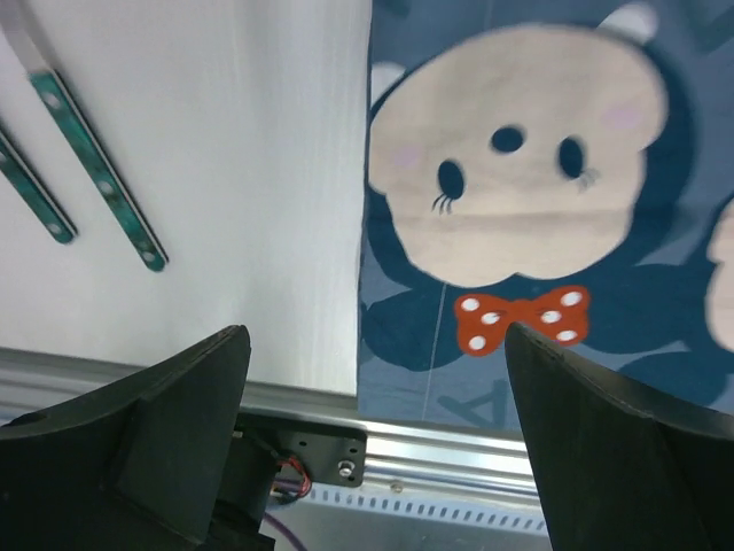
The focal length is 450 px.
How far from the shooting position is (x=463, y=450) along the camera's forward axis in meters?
0.346

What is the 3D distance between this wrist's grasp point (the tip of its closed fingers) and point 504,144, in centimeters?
11.0

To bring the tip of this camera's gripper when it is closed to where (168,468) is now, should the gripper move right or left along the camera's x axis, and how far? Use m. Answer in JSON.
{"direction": "left", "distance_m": 0.044}

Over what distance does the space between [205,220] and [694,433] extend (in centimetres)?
23.3

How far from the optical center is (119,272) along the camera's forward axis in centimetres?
27.3

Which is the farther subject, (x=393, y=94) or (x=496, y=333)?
(x=496, y=333)

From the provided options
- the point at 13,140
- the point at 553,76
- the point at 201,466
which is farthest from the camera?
the point at 13,140

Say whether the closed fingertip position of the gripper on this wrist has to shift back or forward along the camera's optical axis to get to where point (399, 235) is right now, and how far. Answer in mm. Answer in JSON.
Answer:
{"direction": "forward", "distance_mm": 87}

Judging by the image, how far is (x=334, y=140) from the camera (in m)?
0.209

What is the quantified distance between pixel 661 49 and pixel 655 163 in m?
0.048

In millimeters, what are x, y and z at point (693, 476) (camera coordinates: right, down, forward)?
(43, 27, 60)

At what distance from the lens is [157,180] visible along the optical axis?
0.761 ft

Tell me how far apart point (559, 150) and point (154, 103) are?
0.187 metres

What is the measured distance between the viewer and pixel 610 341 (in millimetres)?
264

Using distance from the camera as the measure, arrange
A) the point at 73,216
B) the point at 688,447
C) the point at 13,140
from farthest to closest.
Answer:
the point at 73,216, the point at 13,140, the point at 688,447

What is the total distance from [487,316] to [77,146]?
235 millimetres

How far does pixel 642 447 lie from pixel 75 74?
0.832ft

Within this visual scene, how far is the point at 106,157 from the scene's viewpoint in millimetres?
226

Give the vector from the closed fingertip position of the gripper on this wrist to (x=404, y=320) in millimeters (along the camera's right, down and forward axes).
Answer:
(18, 8, 121)

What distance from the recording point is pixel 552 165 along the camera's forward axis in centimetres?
20.4

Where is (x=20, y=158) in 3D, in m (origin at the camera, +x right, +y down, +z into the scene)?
(-0.182, -0.061, 0.229)

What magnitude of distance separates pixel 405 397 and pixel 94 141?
9.47 inches

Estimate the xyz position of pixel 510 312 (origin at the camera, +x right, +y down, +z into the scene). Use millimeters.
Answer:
(80, 21, 259)

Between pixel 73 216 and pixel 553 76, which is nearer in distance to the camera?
pixel 553 76

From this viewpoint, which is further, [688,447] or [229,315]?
[229,315]

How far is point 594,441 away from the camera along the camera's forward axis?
0.287 feet

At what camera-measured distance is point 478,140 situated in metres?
0.201
